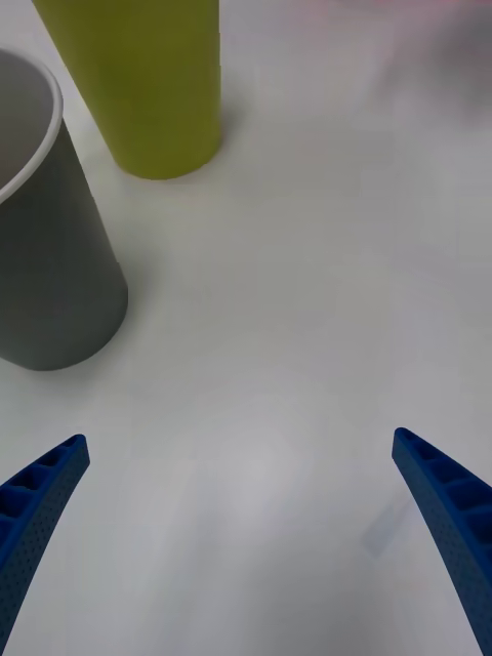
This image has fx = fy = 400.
[request] Can you tell how far the green bin @ (155, 83) is from the camera (cm)? Number only.
[reply] 41.5
[request] Can you tell how far the gray bin @ (50, 267) is from the camera (cm)? Number only.
[reply] 30.1
[request] Can you tell how far the spot at pixel (407, 138) is from the camera (cm)? Number only.
[reply] 55.7
[request] Can you tell how far the spot at pixel (418, 232) is from the camera (cm)? Number only.
[reply] 48.8
[request] Can you tell how far the spot at pixel (78, 111) is from the camera (cm)? Number only.
[reply] 61.7
[request] Can you tell how far the spot at pixel (346, 573) is from the camera (cm)? Number only.
[reply] 34.1
